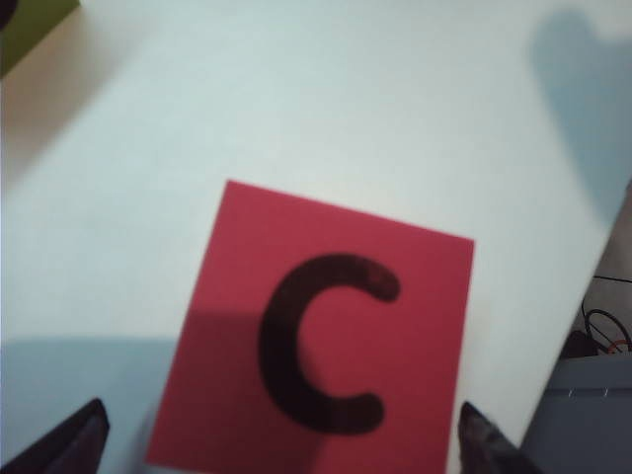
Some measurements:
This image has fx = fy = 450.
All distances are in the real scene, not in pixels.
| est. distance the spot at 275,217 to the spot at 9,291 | 8.5 cm |
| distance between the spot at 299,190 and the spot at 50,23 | 9.2 cm |
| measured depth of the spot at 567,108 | 16.2 cm |
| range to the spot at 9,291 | 12.1 cm |
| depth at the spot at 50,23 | 13.8 cm |
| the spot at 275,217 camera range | 8.5 cm |
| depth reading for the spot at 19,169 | 12.9 cm |
